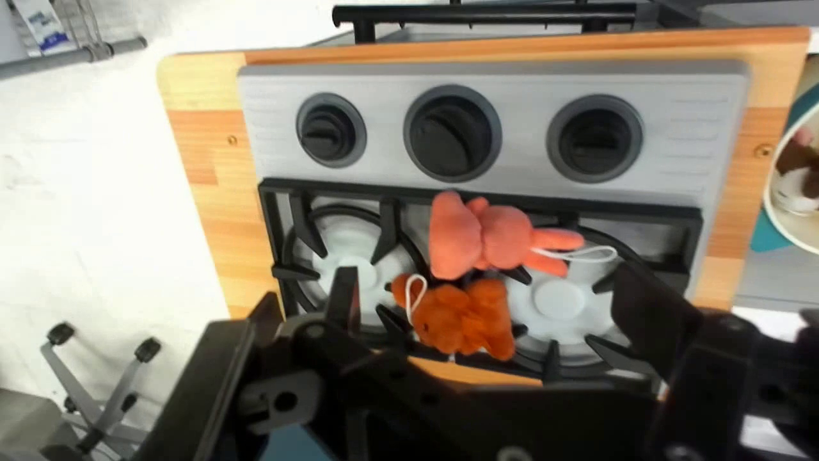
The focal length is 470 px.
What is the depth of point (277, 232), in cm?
34.3
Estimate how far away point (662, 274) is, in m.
0.265
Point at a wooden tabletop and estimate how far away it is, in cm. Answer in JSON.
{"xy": [199, 145], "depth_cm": 35.8}
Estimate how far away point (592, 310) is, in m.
0.300
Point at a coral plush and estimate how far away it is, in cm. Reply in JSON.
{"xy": [502, 237], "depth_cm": 25.7}
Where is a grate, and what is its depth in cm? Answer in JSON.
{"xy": [388, 234], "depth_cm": 30.5}
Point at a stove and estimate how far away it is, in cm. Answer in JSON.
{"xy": [524, 134], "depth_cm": 26.6}
